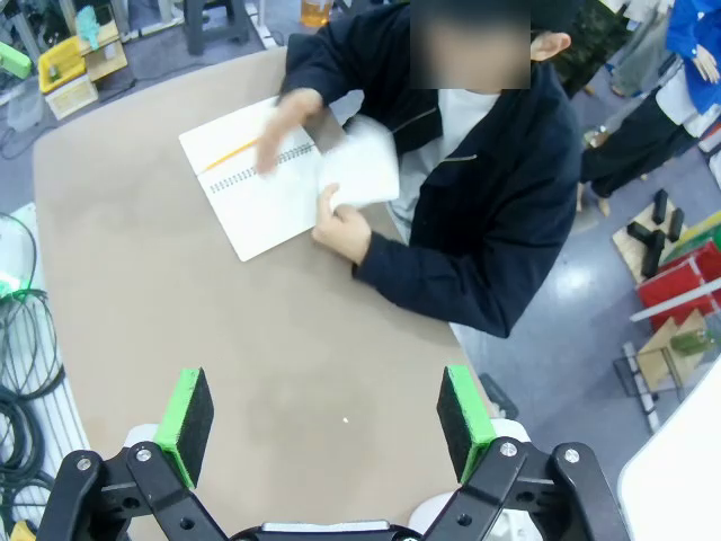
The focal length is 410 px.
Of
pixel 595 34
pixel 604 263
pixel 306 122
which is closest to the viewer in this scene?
pixel 306 122

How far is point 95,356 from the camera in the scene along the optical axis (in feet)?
1.73

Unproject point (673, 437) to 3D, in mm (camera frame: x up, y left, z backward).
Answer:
(-343, -681, -662)

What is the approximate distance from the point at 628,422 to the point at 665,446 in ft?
3.93

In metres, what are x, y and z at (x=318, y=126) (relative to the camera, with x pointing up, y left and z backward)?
(0.283, 0.079, -0.718)

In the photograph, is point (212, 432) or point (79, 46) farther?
point (79, 46)

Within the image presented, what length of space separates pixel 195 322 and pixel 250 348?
0.09m

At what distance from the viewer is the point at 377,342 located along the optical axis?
0.61 m

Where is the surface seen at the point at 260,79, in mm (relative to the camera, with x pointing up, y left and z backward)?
(400, 200, -735)

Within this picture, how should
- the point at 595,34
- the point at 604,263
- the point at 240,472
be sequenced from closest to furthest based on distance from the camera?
the point at 240,472
the point at 595,34
the point at 604,263

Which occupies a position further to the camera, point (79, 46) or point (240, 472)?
point (79, 46)

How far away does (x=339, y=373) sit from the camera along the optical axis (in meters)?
0.59

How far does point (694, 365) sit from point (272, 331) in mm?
1795

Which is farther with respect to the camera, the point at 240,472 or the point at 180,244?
the point at 180,244

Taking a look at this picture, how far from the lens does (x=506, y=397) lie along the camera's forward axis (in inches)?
59.76

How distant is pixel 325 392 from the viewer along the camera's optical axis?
576 mm

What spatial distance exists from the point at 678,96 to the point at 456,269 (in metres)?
1.33

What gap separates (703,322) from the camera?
4.698ft

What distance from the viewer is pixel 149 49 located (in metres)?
1.76

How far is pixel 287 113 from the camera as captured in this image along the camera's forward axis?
584 mm

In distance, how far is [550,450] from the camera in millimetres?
1511

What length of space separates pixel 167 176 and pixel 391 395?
0.52 meters

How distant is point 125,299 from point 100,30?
1631 mm
